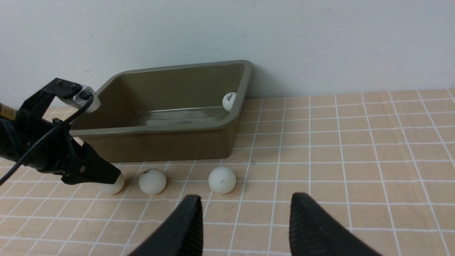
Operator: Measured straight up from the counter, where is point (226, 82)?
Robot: ~53 millimeters.
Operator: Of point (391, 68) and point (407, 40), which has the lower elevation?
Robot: Point (391, 68).
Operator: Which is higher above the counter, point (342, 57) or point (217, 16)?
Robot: Point (217, 16).
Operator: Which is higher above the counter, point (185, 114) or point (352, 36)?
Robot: Point (352, 36).
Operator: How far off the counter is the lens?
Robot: ~345 millimeters.
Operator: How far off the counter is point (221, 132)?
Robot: ~69 millimeters.
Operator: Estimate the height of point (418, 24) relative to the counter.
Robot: ~123 millimeters.
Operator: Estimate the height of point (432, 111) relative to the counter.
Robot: ~0 millimeters.
